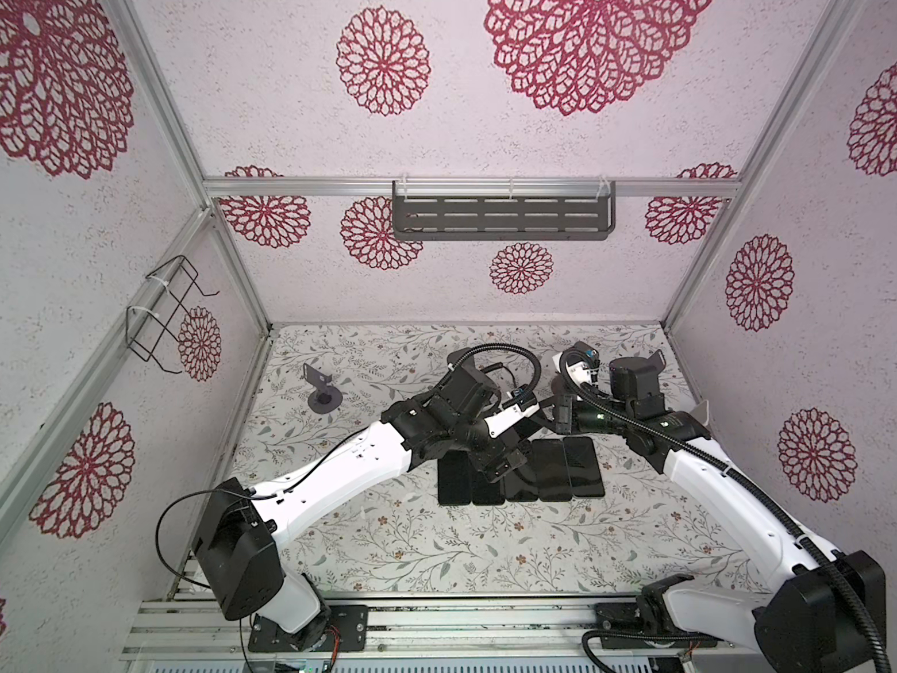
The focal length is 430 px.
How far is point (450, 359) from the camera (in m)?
0.975
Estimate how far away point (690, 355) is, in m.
1.200
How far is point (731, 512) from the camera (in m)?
0.483
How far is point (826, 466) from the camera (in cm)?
77.2
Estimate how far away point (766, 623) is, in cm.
44.3
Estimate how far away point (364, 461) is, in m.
0.498
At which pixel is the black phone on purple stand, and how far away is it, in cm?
(454, 485), 92.3 cm
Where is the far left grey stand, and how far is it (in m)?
(326, 398), 1.064 m
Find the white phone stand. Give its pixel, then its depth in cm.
(703, 412), 91.1 cm
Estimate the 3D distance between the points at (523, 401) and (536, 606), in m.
0.416
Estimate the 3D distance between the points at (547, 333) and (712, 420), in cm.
47.6
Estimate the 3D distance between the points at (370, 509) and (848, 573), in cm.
74.1
